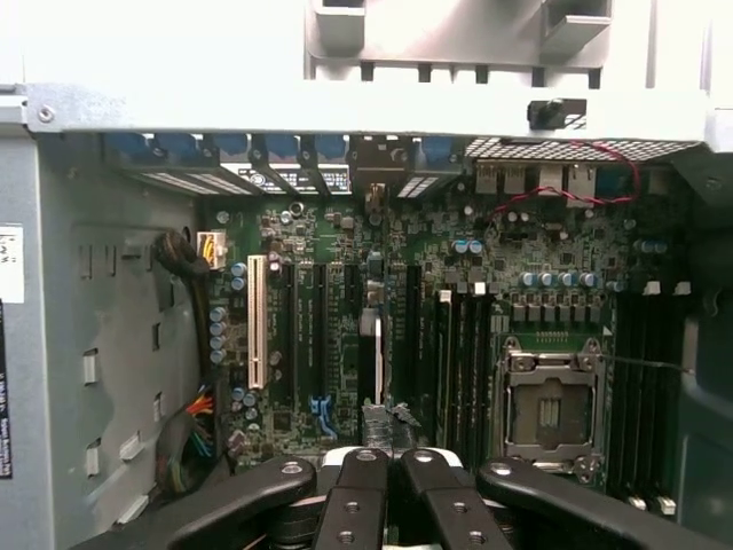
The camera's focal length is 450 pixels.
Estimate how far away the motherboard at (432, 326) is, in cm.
30.2
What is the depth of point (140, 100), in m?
0.14
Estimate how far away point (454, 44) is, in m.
0.30
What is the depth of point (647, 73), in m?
0.31
